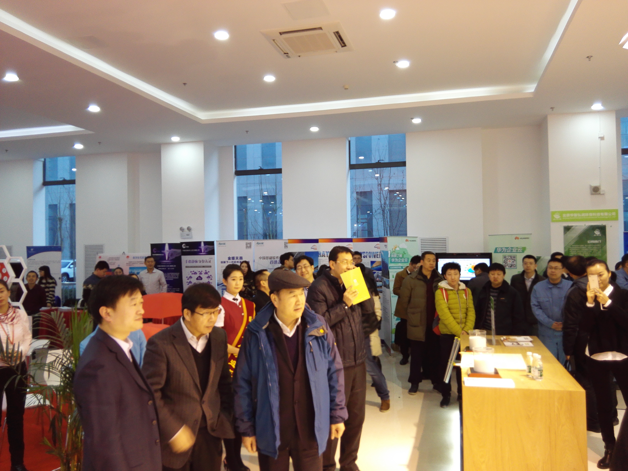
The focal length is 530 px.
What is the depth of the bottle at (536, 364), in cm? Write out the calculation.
Edges: (537, 353), (535, 379)
True span ≈ 18.9 cm
Span in pixels = √((537 − 535)² + (379 − 353)²) = 26 px
Distance = focal length × true span / span in pixels = 530 × 18.9 / 26 = 385.3 cm
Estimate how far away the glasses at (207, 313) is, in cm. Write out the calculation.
Edges: (193, 311), (220, 313)
True span ≈ 14.1 cm
Span in pixels = √((220 − 193)² + (313 − 311)²) = 27 px
Distance = focal length × true span / span in pixels = 530 × 14.1 / 27 = 276.8 cm
